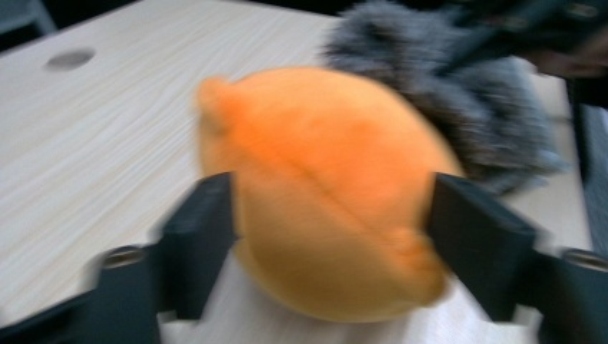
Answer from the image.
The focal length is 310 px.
1. The point at x=211, y=111 and the point at x=91, y=88: which of them is farther from the lens?
The point at x=91, y=88
2. Looking at this photo, what's the depth of the point at x=168, y=161? A rough figure will do.
About 24 centimetres
3. Depth of the point at x=233, y=136 from the viewer? A rough figure will do.
About 9 centimetres
4. In this image, which is closer: the point at x=161, y=46 or the point at x=410, y=189?
The point at x=410, y=189
5. how far away is the point at x=330, y=22 from the camera in this shot
A rough figure will do.
About 43 centimetres
6. Taking depth into account, what's the distance between the point at x=91, y=88 and the point at x=168, y=161? A rough figure will do.
About 16 centimetres
